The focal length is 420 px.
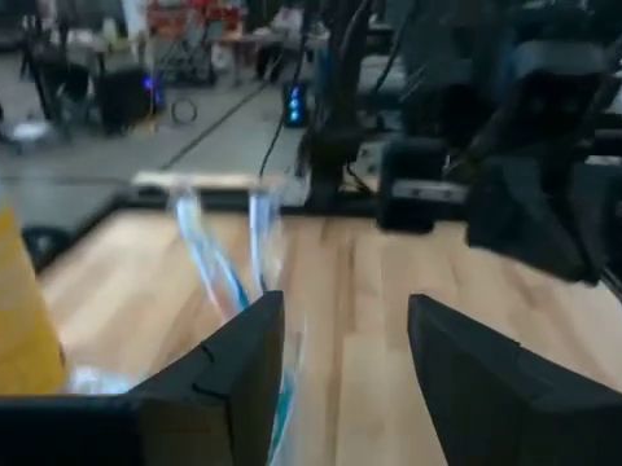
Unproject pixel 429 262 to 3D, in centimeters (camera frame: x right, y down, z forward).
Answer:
(17.1, 4.2, 60.7)

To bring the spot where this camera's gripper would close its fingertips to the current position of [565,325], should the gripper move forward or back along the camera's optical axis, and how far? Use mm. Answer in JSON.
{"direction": "forward", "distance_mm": 367}

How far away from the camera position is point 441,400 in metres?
0.085

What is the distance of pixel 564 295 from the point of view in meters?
0.529

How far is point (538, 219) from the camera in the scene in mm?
243

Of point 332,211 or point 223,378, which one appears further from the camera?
point 332,211

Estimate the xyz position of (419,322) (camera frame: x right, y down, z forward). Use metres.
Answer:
(0.025, 0.021, 0.096)

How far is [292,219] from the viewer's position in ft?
2.323

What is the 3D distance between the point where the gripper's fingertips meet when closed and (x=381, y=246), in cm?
54.4

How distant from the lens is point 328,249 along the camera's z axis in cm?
64.5

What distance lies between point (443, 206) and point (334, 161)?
0.362 m

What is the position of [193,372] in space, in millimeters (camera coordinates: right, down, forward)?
(-18, 22, 65)

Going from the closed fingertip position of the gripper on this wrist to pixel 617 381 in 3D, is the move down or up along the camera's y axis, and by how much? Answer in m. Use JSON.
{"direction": "down", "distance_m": 0.122}

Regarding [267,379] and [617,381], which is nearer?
[267,379]

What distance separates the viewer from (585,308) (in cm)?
50.6

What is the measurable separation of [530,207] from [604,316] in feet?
1.136

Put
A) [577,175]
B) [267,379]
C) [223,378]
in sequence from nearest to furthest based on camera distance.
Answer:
1. [223,378]
2. [267,379]
3. [577,175]

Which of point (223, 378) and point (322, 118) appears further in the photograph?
point (322, 118)

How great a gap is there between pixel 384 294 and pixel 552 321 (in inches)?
7.75

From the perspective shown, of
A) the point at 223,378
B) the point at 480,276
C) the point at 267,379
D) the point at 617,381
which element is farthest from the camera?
the point at 480,276

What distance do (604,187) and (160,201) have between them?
2.167 ft

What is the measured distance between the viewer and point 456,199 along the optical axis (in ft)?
0.887

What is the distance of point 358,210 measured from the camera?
69.3 centimetres

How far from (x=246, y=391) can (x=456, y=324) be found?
4.4 centimetres

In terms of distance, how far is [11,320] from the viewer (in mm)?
310

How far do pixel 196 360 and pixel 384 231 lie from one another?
0.756ft

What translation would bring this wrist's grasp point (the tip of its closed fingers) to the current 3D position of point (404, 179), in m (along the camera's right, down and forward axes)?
(0.051, -0.055, 0.161)
